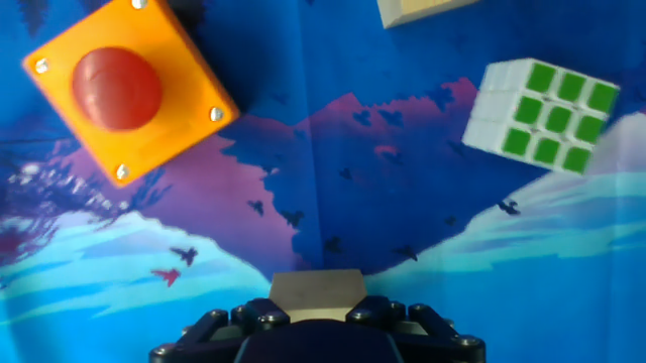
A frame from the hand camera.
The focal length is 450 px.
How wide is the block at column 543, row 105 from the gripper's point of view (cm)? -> 7.5 cm, roughly.
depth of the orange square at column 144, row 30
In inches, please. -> 9.0 in or so.
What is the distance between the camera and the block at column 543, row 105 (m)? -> Around 0.254 m.
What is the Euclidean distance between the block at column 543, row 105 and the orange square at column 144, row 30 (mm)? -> 215 mm or so.
